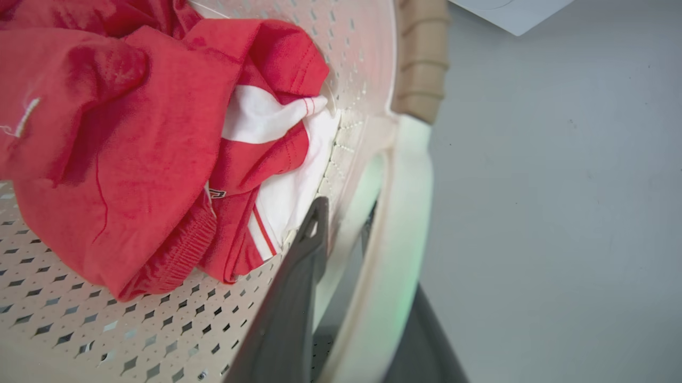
1. Is pixel (306, 145) farther from the camera than pixel (576, 101), or is it the other way around? Format: JSON
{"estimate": "pixel (576, 101)"}
2. Distance, pixel (478, 213) to pixel (576, 101)? Answer in cm. Format: JSON
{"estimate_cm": 26.9}
3. Let me know the depth of pixel (478, 213). Answer in cm. Format: JSON
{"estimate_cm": 45.0}
4. Compute the depth of pixel (536, 247) in camera coordinates. Answer in cm. Format: JSON
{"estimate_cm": 45.3}
5. What's the distance to pixel (620, 180) from the camera position? Answer in cm. Format: JSON
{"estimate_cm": 46.0}
6. distance pixel (566, 81) and pixel (620, 180)
Answer in cm. Format: JSON
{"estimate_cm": 21.1}
7. Give me the depth of pixel (454, 90). Answer in cm. Format: JSON
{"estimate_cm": 44.5}
